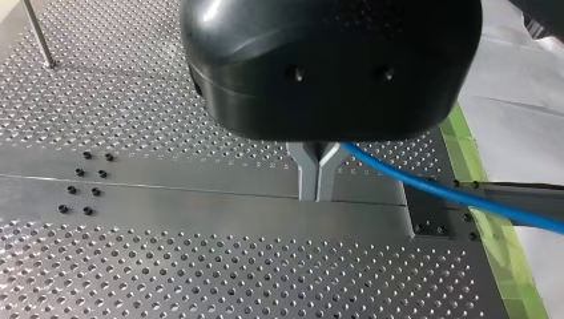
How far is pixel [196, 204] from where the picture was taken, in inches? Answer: The depth is 20.9 inches.
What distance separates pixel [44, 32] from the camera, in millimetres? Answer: I'd say 735 millimetres.
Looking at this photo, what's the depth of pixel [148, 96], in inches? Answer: About 25.8 inches from the camera.
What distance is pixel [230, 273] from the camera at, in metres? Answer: The depth is 0.475 metres.
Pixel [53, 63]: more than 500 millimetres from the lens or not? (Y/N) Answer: Y
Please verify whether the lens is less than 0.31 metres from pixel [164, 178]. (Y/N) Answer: N
